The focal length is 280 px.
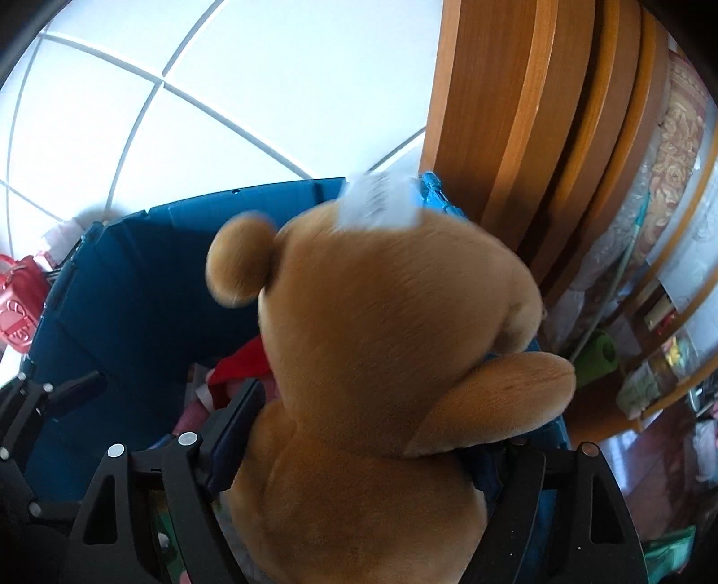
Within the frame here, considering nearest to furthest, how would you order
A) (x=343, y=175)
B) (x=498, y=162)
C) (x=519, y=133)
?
1. (x=519, y=133)
2. (x=498, y=162)
3. (x=343, y=175)

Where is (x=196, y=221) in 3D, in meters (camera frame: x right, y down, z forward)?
(-0.170, -0.091, 0.256)

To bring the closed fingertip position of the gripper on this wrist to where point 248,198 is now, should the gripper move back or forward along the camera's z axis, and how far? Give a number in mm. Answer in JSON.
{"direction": "forward", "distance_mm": 123}

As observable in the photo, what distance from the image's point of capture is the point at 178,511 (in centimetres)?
4.2

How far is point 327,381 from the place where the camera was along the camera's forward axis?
0.240 feet

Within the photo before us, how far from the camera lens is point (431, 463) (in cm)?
7.2

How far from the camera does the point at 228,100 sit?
1.055 feet

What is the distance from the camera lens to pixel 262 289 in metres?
0.082

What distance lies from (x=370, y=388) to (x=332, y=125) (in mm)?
455

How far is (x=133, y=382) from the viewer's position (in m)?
0.257

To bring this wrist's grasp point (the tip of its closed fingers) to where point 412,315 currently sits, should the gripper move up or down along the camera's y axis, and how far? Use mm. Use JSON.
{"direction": "up", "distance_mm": 34}

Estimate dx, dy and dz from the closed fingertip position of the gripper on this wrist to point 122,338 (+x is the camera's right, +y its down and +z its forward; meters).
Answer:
(-0.285, 0.003, 0.122)

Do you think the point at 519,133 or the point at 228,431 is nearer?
the point at 228,431

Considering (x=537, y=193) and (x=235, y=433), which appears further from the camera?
(x=537, y=193)

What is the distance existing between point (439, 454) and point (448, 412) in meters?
0.021

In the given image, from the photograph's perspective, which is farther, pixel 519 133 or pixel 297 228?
pixel 519 133

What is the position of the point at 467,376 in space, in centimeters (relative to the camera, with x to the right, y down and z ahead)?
(3.0, 1.9, 6.7)

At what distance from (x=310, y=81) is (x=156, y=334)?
0.446 meters

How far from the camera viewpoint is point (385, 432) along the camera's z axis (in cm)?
7.1

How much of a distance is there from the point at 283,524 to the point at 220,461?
2.7cm

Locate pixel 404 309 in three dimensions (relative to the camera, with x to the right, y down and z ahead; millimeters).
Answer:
(12, 1, 65)

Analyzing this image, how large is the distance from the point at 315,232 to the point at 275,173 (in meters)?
0.453

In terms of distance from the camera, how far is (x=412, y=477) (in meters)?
0.068

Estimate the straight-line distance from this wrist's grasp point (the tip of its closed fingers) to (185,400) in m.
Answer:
0.381

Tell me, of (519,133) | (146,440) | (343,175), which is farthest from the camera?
(343,175)

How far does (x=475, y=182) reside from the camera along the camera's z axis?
0.389m
